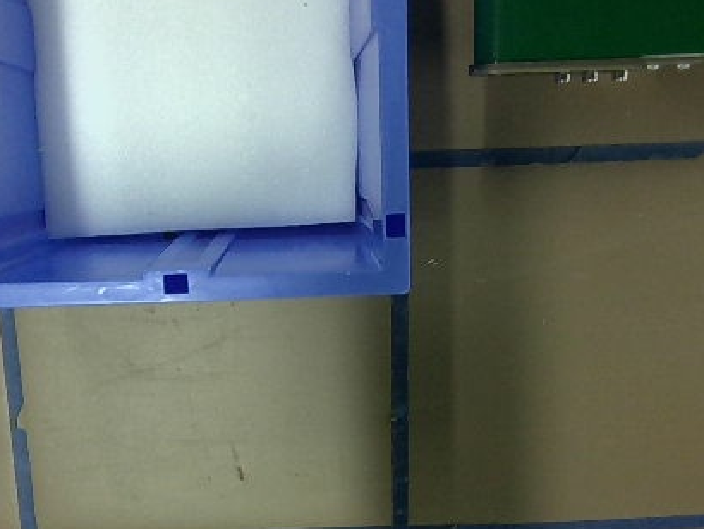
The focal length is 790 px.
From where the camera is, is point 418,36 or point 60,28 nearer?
point 60,28

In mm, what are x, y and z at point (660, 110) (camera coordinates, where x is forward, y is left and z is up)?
(476, -177, 88)

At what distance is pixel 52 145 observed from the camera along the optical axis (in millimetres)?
426

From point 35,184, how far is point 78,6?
0.10 metres

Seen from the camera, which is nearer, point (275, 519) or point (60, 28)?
point (60, 28)

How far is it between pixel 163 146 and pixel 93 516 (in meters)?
0.24

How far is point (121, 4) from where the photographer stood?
420 millimetres

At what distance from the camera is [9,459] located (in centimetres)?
48.8

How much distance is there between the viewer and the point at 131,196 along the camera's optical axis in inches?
17.05

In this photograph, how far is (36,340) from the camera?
47.7 centimetres

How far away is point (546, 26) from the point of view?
40.0 centimetres

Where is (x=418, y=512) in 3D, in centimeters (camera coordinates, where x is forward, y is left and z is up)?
(50.8, -4.3, -16.0)

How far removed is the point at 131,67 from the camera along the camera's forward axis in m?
0.42

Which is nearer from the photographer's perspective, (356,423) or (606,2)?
(606,2)

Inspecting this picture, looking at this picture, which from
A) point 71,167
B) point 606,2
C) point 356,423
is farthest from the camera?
point 356,423

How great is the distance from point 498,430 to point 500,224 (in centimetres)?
13.0

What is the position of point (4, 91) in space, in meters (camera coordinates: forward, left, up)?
(0.384, 0.170, 0.084)

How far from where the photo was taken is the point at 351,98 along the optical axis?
0.43 meters

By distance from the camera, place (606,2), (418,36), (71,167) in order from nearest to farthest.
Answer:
(606,2)
(71,167)
(418,36)

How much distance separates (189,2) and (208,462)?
0.27 metres

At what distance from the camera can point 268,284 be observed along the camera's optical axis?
34.3cm

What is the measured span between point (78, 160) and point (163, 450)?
0.618 ft

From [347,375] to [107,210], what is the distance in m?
0.17
